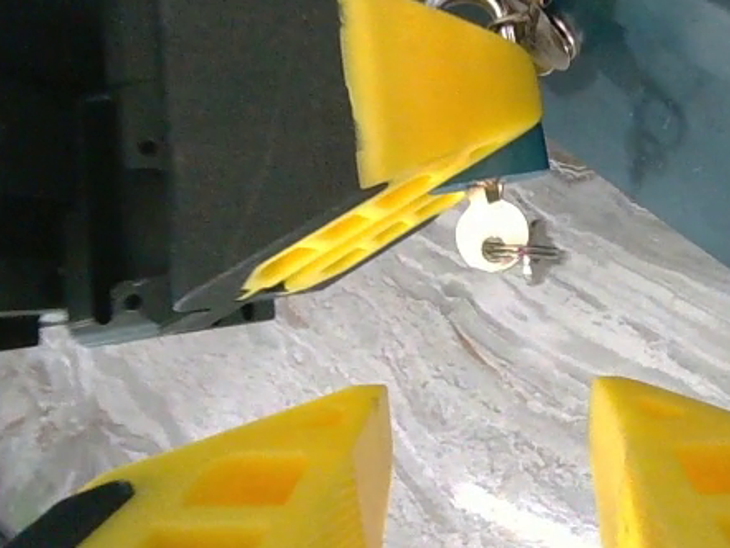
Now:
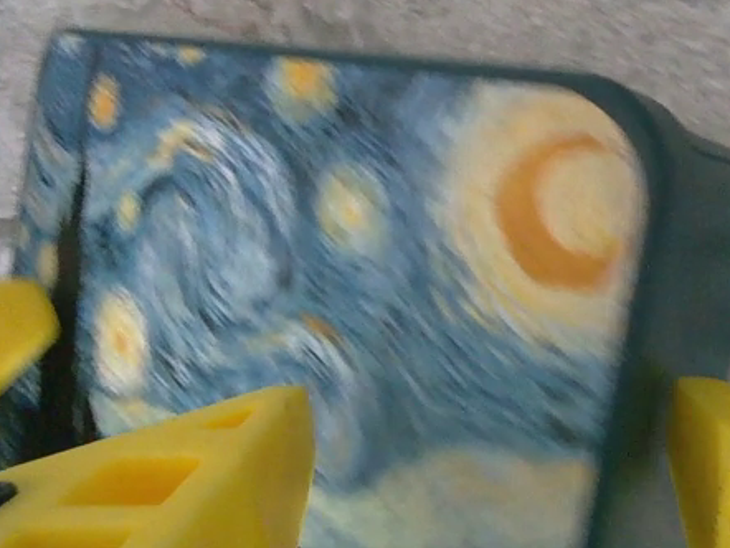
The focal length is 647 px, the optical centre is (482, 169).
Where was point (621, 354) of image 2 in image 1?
moved
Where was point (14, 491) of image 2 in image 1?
on the gripper
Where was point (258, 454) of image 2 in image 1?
on the gripper
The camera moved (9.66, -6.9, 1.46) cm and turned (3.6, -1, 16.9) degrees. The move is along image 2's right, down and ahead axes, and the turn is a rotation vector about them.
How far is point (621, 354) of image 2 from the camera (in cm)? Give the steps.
Same point in image 1: it moved, so can't triangulate
Estimated depth ≈ 7.7 cm
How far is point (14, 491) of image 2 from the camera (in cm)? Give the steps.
Same point in image 1: it moves with the camera, so can't triangulate
Estimated depth ≈ 6.4 cm
